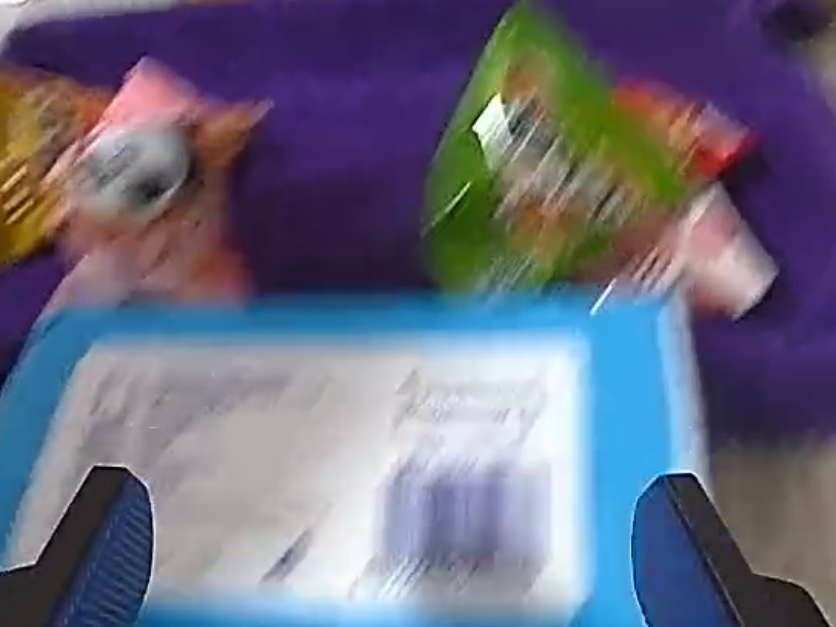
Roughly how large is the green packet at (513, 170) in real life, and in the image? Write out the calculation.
Real span ≈ 6.0 cm
Endpoints: (457, 105), (607, 278)
Apparent span = √((607 − 457)² + (278 − 105)²) = 229 px
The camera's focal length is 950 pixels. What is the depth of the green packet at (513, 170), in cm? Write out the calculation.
Depth = focal length × real span / apparent span = 950 × 6.0 / 229 = 24.9 cm
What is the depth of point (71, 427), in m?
0.198
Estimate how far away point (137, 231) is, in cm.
26.9
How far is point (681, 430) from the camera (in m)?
0.179
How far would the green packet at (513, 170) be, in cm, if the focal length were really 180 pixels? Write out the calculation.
Depth = focal length × real span / apparent span = 180 × 6.0 / 229 = 4.7 cm
